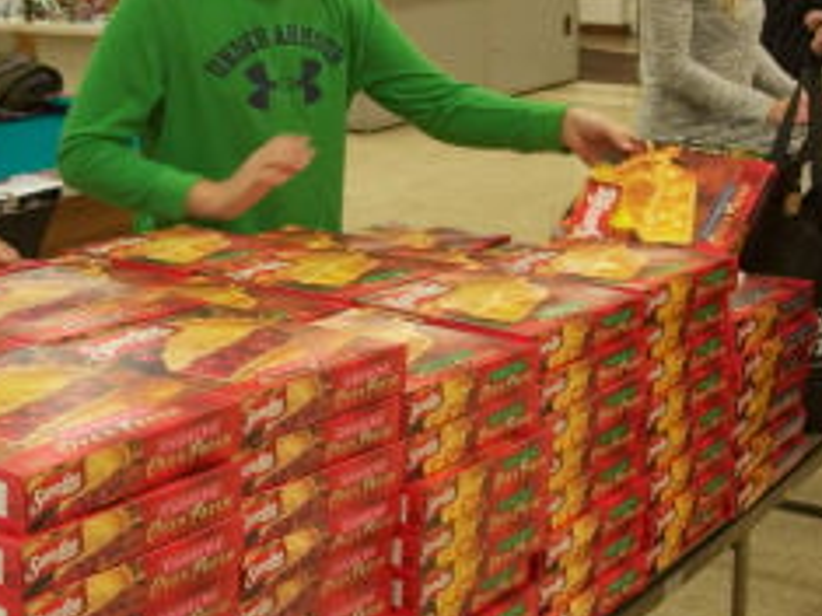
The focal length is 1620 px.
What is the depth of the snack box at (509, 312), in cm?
166.4
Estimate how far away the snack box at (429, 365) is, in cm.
147.9
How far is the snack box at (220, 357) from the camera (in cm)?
133.2
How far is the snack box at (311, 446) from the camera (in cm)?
131.5
